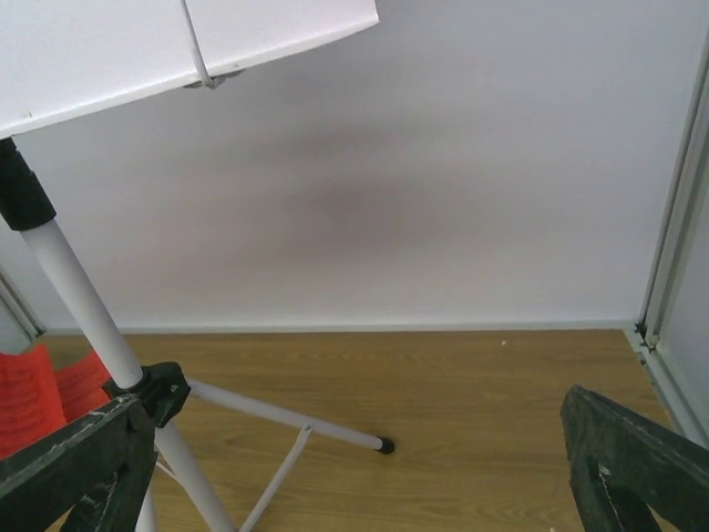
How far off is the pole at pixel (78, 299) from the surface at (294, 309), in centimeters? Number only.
51.7
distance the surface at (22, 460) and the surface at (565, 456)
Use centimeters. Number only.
56.0
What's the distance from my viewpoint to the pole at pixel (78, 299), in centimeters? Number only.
27.3
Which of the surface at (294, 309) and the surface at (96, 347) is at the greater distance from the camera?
surface at (294, 309)
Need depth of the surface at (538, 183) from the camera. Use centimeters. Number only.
59.1
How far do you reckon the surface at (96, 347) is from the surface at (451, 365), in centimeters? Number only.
48.8
